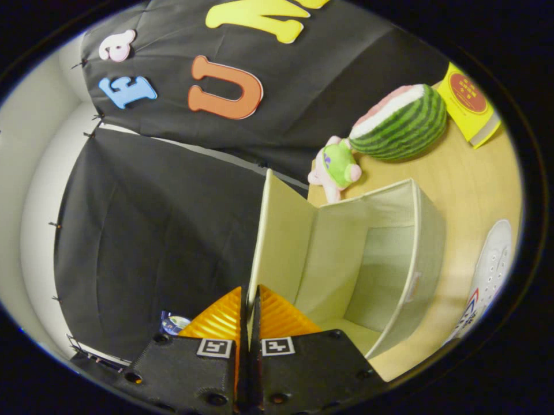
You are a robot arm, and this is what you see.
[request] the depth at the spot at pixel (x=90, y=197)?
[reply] About 66.1 cm.
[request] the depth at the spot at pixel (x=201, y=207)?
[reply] About 92.5 cm.
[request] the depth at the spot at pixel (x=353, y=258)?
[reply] About 35.4 cm.
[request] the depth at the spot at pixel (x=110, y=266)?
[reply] About 66.2 cm.
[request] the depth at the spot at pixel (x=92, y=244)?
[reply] About 62.3 cm.
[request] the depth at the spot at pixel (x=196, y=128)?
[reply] About 75.2 cm.
